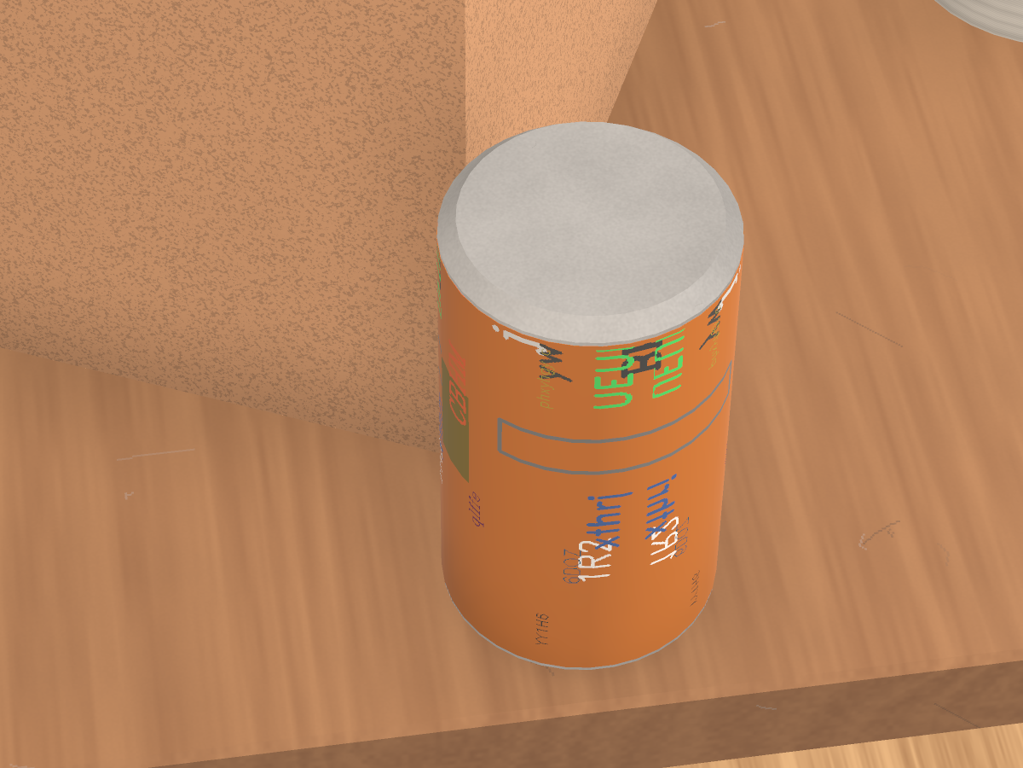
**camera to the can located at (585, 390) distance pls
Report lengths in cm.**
70.4 centimetres

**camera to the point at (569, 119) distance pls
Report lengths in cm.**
85.3 centimetres

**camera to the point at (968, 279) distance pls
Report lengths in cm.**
86.7 centimetres

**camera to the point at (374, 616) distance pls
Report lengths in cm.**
79.3 centimetres

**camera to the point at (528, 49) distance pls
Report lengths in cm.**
78.6 centimetres

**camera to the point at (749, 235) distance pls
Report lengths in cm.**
87.7 centimetres

